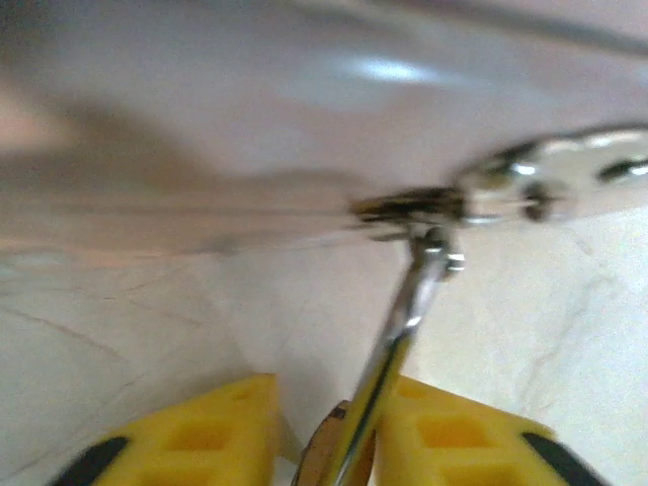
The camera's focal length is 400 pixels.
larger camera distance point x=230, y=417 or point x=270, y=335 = Point x=270, y=335.
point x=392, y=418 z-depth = 7 cm.
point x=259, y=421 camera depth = 7 cm.
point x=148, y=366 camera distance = 9 cm.
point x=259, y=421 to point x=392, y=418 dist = 2 cm.
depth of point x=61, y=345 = 8 cm.
